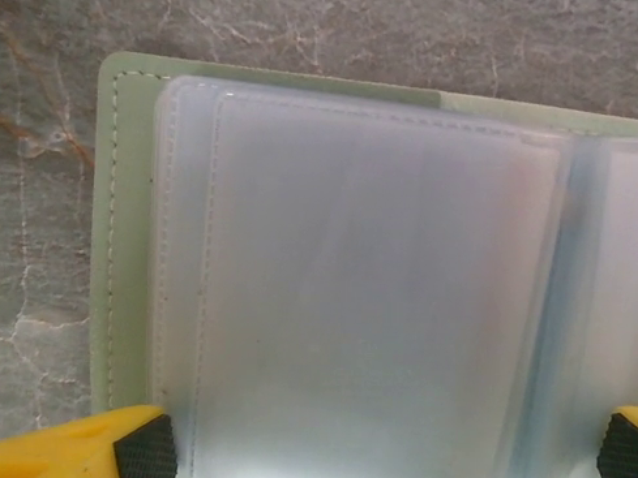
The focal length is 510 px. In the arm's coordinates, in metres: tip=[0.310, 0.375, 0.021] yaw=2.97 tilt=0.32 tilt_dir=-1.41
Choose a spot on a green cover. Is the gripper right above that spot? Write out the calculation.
Green cover: pixel (131, 80)
Going straight down, the gripper lands at: (389, 426)
Gap right in the image: about -0.046 m
Gap up in the image: about 0.063 m
Image right, in the arm's axes = (cos(yaw), sin(yaw)) = (cos(2.97), sin(2.97)) = (-0.985, 0.171)
Image up, in the arm's axes = (-sin(yaw), cos(yaw)) = (-0.171, -0.985)
Move = gap right * image right + gap up * image up = -0.046 * (-0.985, 0.171) + 0.063 * (-0.171, -0.985) = (0.035, -0.070) m
New position = tip + move = (0.310, 0.375) + (0.035, -0.070) = (0.345, 0.305) m
Distance to move = sqrt(0.035^2 + (-0.070)^2) = 0.078 m
Lined up (within 0.02 m)? 0.078 >= 0.02, so no
